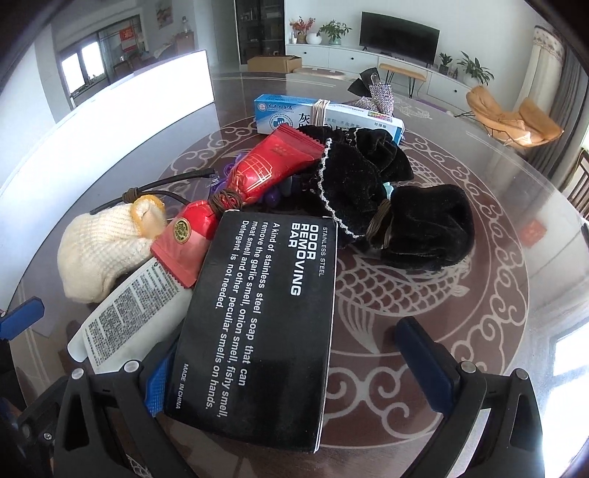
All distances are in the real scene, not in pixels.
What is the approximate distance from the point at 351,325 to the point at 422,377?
1.87 inches

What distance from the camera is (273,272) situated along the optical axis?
9.1 cm

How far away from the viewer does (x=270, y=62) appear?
2014 mm

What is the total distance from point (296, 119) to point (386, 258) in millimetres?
155

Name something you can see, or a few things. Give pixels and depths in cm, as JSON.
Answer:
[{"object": "black box", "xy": [257, 331], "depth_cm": 7.8}]

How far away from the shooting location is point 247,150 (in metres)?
0.20

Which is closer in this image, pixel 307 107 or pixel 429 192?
pixel 429 192

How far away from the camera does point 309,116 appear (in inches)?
7.07

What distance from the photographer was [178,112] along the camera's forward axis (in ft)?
0.84

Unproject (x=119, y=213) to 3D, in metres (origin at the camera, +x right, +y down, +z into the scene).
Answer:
(-0.118, -0.026, 0.113)

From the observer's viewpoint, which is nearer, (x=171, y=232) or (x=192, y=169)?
(x=171, y=232)

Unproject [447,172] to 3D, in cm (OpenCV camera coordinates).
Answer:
(15.8, -8.5, 19.1)

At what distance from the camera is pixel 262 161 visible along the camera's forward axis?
12.0 cm

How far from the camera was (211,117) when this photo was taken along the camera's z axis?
0.26 m

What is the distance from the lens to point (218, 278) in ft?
0.29

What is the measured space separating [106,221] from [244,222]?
100 mm

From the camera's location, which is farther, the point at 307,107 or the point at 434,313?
the point at 307,107

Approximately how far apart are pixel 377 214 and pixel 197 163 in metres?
0.18
